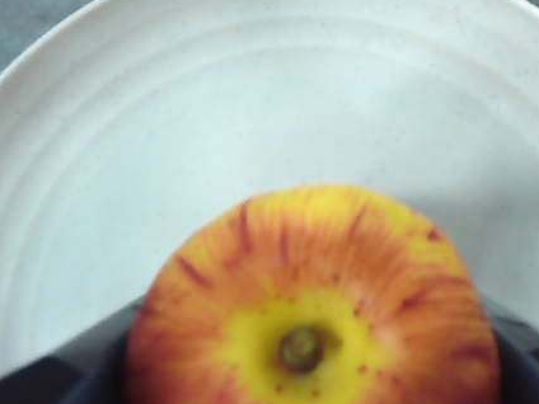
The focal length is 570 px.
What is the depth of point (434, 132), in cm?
15.6
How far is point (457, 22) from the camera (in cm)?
14.5
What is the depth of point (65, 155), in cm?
16.4
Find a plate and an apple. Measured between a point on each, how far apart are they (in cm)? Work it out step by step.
Plate: at (237, 74), depth ≈ 16.6 cm
Apple: at (317, 322), depth ≈ 9.2 cm
Difference across the image ≈ 6.0 cm
Depth difference = 16.6 - 9.2 = 7.4 cm
Straight-line distance = √(difference across the image² + depth difference²) = √(6.0² + 7.4²) = 9.5 cm
